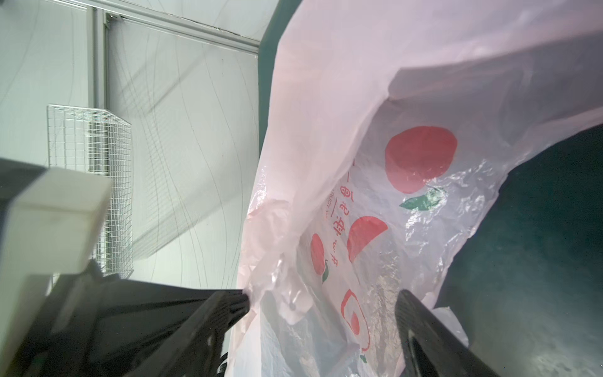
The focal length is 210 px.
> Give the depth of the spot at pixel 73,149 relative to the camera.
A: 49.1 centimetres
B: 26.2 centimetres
A
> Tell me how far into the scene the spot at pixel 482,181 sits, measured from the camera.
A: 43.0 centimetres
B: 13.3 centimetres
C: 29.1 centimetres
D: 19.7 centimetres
B
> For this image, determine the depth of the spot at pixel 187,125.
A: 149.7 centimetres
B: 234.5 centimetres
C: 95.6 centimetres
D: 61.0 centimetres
D
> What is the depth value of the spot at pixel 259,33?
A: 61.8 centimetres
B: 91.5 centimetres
A
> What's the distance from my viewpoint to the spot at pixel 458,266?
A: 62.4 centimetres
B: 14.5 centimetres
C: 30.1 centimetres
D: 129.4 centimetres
B
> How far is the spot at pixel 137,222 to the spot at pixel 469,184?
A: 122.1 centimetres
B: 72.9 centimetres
B
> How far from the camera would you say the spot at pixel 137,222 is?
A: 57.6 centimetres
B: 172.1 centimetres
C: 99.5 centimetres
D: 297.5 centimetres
A
